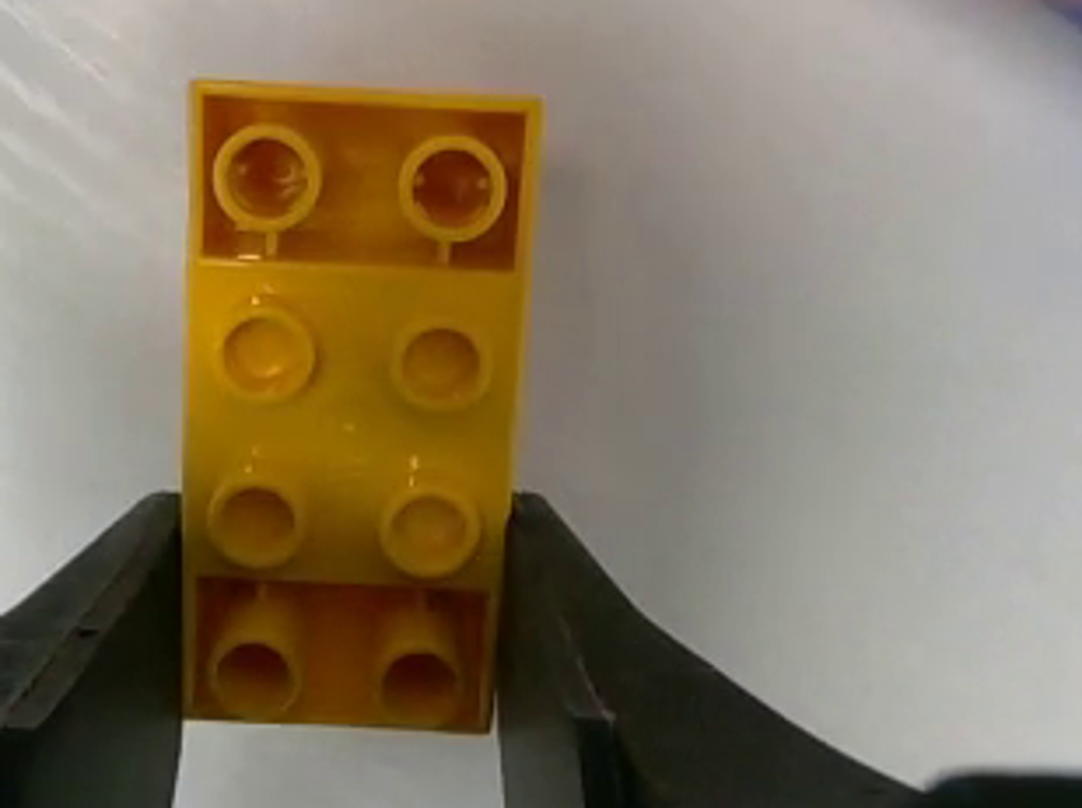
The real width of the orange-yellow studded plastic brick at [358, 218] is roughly 2.9 cm.
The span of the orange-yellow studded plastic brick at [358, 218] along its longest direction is 5.8 cm.
